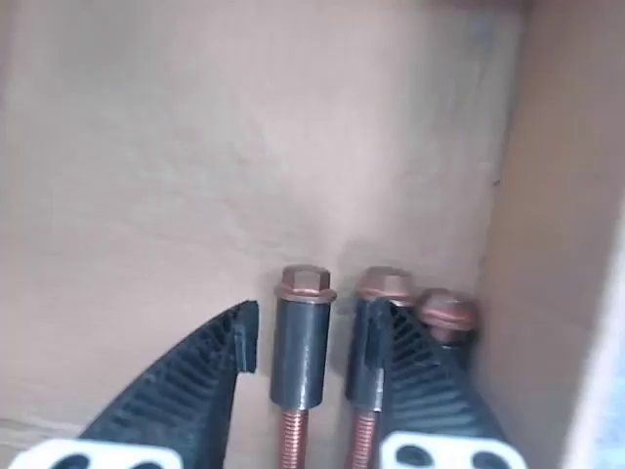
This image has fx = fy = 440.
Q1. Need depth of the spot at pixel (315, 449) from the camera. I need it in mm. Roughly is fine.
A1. 173 millimetres

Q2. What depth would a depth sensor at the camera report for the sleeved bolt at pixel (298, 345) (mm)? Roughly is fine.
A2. 152 millimetres

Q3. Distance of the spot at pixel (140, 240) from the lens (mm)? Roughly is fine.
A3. 170 millimetres

